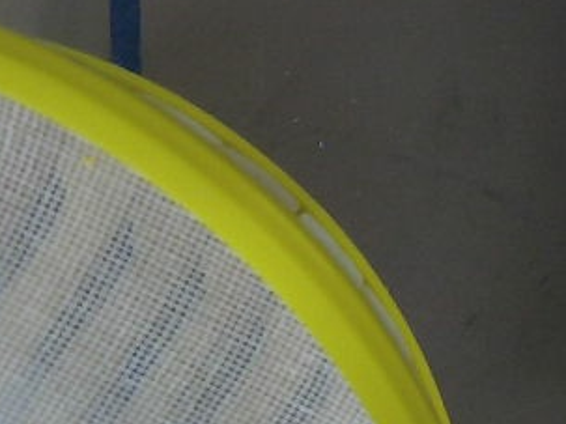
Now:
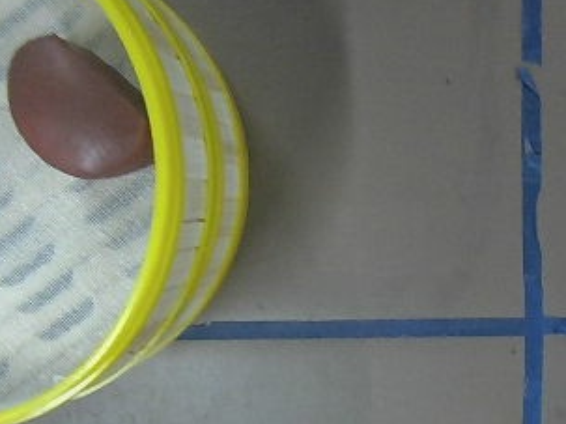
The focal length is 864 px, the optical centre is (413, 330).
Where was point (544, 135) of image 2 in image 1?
hidden
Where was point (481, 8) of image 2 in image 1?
[51, 35]
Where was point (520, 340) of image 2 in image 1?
out of view
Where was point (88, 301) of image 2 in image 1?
out of view
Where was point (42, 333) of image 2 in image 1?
out of view
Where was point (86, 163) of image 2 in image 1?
out of view
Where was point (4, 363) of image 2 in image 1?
out of view
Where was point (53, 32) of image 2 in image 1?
out of view
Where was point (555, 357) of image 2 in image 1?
out of view
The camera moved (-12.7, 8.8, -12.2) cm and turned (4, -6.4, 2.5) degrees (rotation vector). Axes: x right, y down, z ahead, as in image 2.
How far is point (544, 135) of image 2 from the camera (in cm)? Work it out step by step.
Match in image 1: hidden, so can't triangulate
Depth ~ 44.4 cm
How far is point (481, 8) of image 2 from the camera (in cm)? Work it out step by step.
Match in image 1: (51, 35)
Lens distortion: small
Without the rotation = (51, 35) rotated by (-4, 6.4, -2.5) degrees = (155, 124)
Disparity in x = 155 - 481 = -326 px
Pixels from centre = 155 - 413 = -258 px
Depth = (focal length * move right - pixels from centre * move ahead) / disparity = (864 * (-12.7) - (-258) * (-12.2)) / (-326) = (-10972.8 - 3147.6) / (-326) = -14120.4 / (-326) = 43.3 cm
